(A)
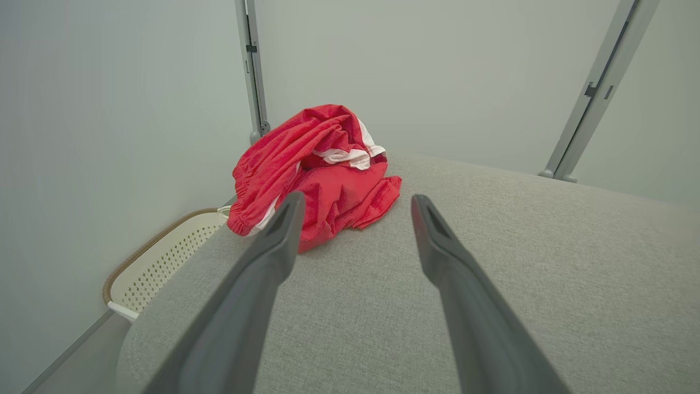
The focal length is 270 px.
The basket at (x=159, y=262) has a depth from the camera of 58.5 centimetres.
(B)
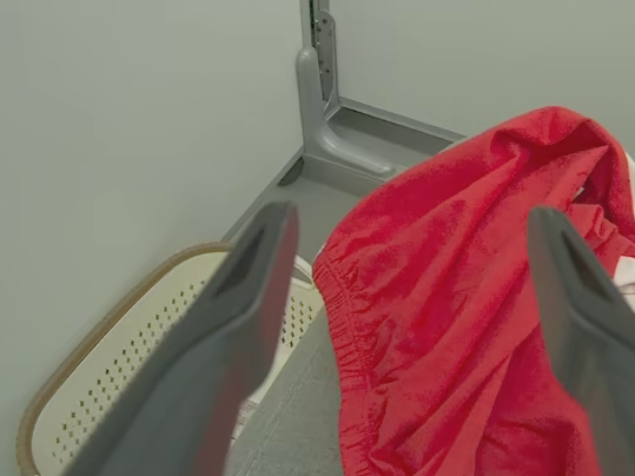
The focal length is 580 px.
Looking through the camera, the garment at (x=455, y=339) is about 25.1 centimetres away.
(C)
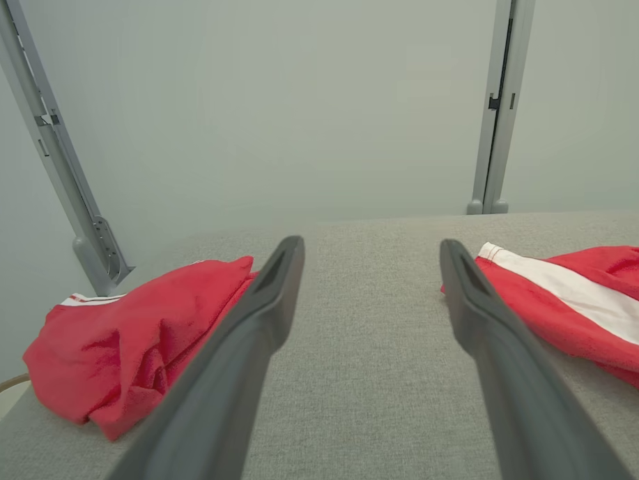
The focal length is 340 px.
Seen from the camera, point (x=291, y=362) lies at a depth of 29.8 centimetres.
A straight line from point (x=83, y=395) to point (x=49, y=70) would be 81.2 centimetres long.
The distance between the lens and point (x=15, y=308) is 65.6 centimetres.
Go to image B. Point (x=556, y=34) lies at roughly 73.6 centimetres from the camera.
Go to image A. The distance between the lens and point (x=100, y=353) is 48.3 centimetres.
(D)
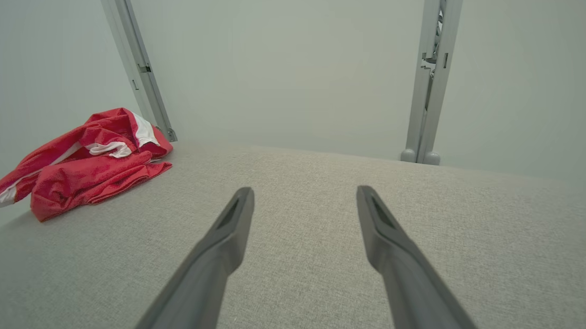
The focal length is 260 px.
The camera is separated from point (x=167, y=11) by 89.7 centimetres.
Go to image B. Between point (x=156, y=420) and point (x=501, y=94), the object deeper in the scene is point (x=501, y=94).
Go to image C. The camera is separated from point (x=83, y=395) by 25.9 centimetres.
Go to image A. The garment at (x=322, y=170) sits 35.0 centimetres from the camera.
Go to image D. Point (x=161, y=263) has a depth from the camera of 28.5 centimetres.
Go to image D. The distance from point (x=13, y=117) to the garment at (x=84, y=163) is 45.9 centimetres.
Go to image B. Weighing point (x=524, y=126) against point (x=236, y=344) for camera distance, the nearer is point (x=236, y=344).
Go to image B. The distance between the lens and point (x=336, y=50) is 95.1 centimetres.
